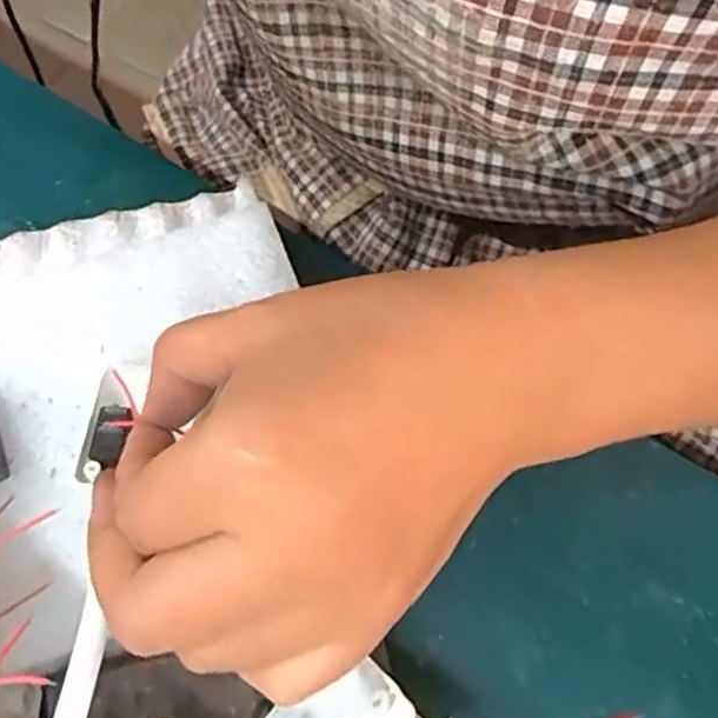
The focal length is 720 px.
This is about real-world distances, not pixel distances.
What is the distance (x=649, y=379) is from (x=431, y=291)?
0.210 ft

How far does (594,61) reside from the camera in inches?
6.19

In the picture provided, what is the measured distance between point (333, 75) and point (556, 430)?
5.72 inches

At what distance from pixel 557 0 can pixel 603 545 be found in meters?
0.197

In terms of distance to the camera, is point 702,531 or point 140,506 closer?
point 140,506

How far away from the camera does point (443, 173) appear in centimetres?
26.6

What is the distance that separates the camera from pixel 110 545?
19.0 cm

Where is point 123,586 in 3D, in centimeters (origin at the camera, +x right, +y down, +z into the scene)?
(-5.9, 5.5, 18.0)

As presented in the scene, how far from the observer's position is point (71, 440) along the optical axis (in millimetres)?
252

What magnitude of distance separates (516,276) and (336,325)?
0.167 feet

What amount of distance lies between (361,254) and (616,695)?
201mm

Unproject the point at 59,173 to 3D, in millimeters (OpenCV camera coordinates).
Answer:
(-136, -84, 307)

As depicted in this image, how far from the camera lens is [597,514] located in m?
0.282

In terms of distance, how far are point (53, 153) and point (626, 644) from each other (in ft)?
0.992

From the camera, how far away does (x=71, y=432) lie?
25.3 centimetres

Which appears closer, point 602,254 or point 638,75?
point 638,75

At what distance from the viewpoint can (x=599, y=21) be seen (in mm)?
147

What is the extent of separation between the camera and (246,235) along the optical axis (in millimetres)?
273

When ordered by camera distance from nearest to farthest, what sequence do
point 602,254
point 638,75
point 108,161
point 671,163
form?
point 638,75
point 602,254
point 671,163
point 108,161

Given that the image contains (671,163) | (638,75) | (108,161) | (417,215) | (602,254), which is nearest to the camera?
(638,75)

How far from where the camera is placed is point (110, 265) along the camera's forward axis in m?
0.271

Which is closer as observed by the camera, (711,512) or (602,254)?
(602,254)

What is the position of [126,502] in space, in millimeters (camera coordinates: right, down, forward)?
(-59, 35, 182)
